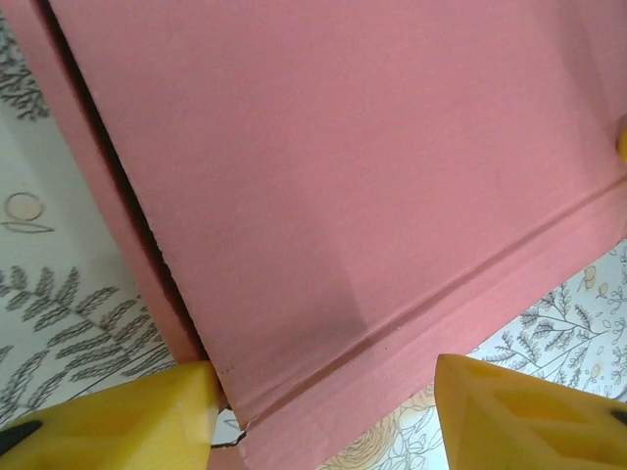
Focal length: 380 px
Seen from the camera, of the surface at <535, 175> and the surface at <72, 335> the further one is the surface at <535, 175>.
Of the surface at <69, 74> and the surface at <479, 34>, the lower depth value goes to the surface at <69, 74>.
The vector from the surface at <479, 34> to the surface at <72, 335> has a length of 0.150 m.
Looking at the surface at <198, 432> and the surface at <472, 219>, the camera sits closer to the surface at <198, 432>.
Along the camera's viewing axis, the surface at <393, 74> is 0.108 m out.
